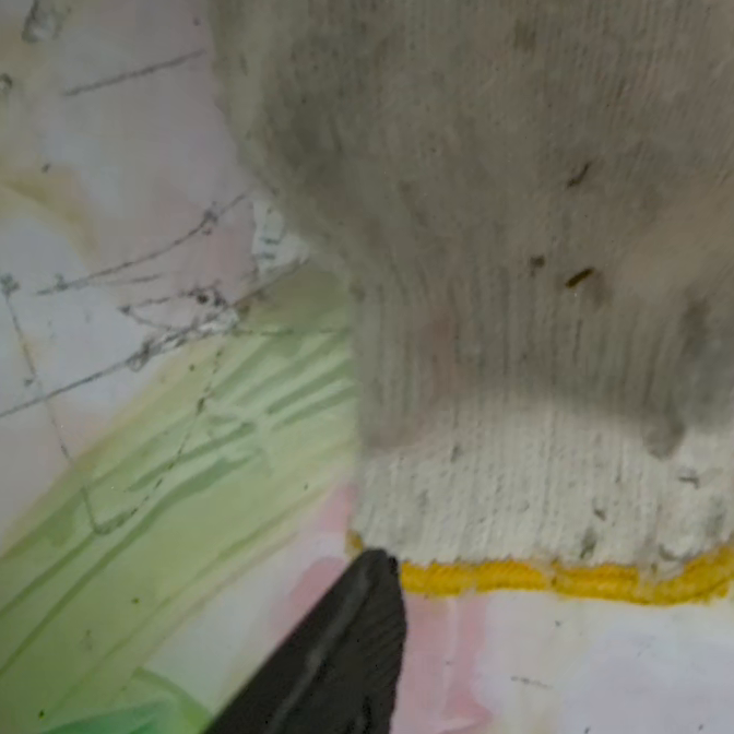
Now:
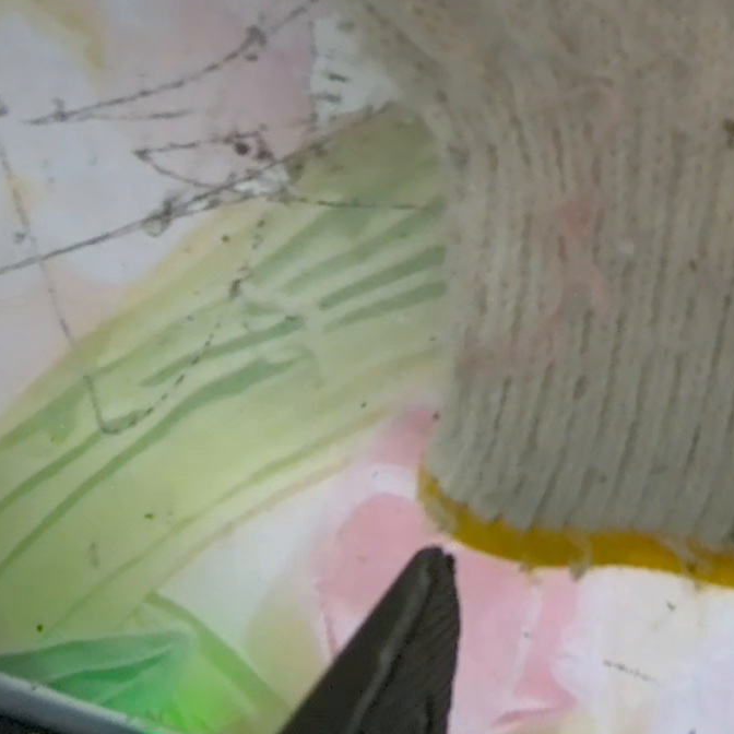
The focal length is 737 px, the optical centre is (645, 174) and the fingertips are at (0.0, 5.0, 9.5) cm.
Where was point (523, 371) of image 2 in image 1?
[412, 445]
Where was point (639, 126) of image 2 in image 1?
[475, 265]
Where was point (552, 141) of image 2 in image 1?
[419, 280]
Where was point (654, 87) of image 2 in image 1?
[482, 240]
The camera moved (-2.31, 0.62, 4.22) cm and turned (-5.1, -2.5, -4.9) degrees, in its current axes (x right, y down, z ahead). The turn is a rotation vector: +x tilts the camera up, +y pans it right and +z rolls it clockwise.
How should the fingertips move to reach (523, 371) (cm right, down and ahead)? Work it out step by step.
Same point in image 1: (412, 445)
Lens distortion: small
Corrected for the turn = (412, 445) rotated by (5.1, 2.5, 4.9) degrees = (434, 351)
Shift in x = 434 - 523 = -89 px
Pixels from centre = 434 - 645 = -211 px
Depth = (focal length × move right - pixels from centre × move ahead) / shift = (737 × (-2.31) - (-211) × 4.22) / (-89) = (-1702.47 - (-890.42)) / (-89) = -812.05 / (-89) = 9.1 cm
Right of the camera = (x - centre x) × depth / focal length = (523 - 645) × 9.1 / 737 = -1.5 cm
Down from the camera = (y - centre y) × depth / focal length = (371 - 174) × 9.1 / 737 = 2.4 cm
From the fingertips = (right, down, depth) - fingertips = (-1.5, 2.4, 9.1) - (0.0, 5.0, 9.5) = (-1.5, -2.6, -0.4) cm
Would the fingertips close on that exact spot? no
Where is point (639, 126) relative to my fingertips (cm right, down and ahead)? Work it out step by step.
Same point in image 1: (475, 265)
Lens distortion: small
Corrected for the turn = (475, 265) rotated by (5.1, 2.5, 4.9) degrees = (505, 185)
Shift in x = 505 - 639 = -134 px
Pixels from centre = 505 - 645 = -140 px
Depth = (focal length × move right - pixels from centre × move ahead) / shift = (737 × (-2.31) - (-140) × 4.22) / (-134) = (-1702.47 - (-590.8)) / (-134) = -1111.67 / (-134) = 8.3 cm
Right of the camera = (x - centre x) × depth / focal length = (639 - 645) × 8.3 / 737 = -0.1 cm
Down from the camera = (y - centre y) × depth / focal length = (126 - 174) × 8.3 / 737 = -0.5 cm
From the fingertips = (right, down, depth) - fingertips = (-0.1, -0.5, 8.3) - (0.0, 5.0, 9.5) = (-0.1, -5.5, -1.2) cm
Would the fingertips close on that exact spot? no
